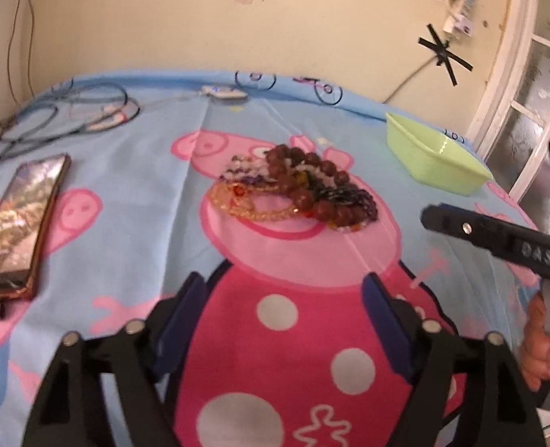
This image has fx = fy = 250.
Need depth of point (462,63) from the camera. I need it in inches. Around 16.8 inches.
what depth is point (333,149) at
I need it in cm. 30.8 centimetres or so.
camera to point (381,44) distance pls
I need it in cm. I'd estimate 41.1 centimetres.
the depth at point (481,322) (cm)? Point (481,322) sits about 14.5 centimetres away.
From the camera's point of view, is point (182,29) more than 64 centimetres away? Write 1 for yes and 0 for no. 0
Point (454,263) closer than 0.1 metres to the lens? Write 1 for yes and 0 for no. 0
